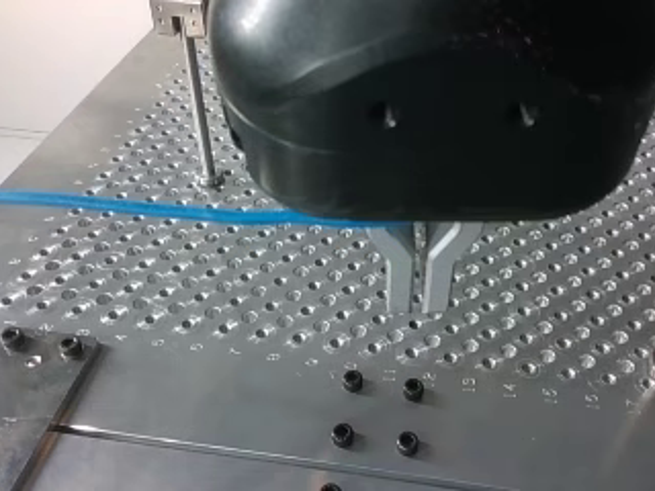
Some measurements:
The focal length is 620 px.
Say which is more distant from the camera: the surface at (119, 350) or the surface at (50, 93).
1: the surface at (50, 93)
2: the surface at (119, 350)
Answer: 1
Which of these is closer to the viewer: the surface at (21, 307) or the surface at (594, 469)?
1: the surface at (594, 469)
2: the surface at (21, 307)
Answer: 1
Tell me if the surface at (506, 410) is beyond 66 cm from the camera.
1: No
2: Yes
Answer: 1
